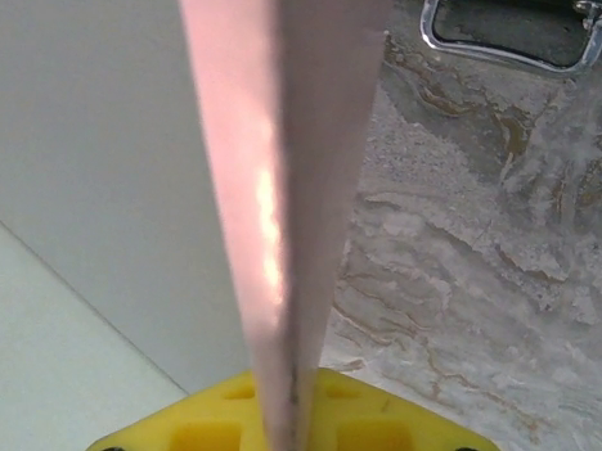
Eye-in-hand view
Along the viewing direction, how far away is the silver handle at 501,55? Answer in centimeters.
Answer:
Maybe 30.9 cm.
